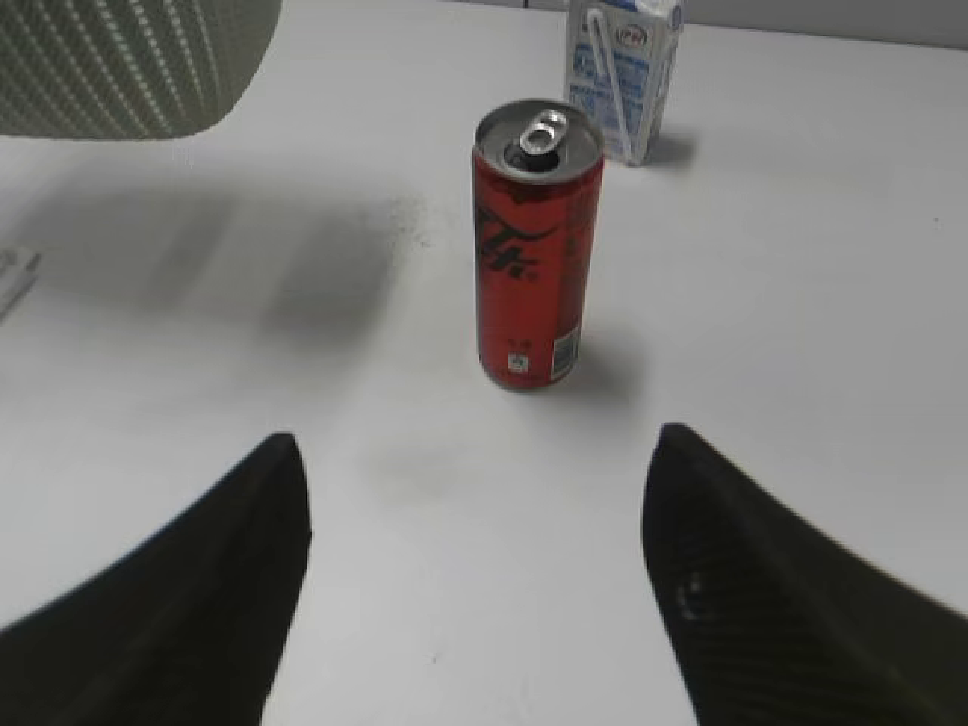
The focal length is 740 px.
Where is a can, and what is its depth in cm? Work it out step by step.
Position in the image: (539, 150)
Opposite edges: (476, 245), (591, 242)
Size in pixels = √((591 - 476)² + (245 - 242)²) = 115 px
Real size ≈ 5.0 cm
Depth = focal length · real size / size in pixels = 740 · 5.0 / 115 = 32.2 cm
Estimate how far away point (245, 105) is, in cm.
57.0
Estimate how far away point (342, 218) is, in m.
0.49
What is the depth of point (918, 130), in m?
0.53
